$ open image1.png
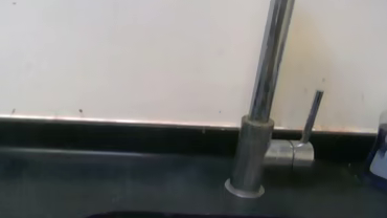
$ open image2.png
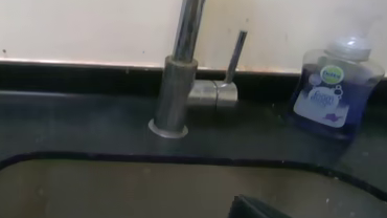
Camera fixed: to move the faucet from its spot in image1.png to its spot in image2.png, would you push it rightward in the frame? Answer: no
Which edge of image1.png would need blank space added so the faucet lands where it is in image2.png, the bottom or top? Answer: bottom
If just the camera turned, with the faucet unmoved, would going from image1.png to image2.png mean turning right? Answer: yes
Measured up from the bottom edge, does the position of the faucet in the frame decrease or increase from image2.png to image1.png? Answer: decrease
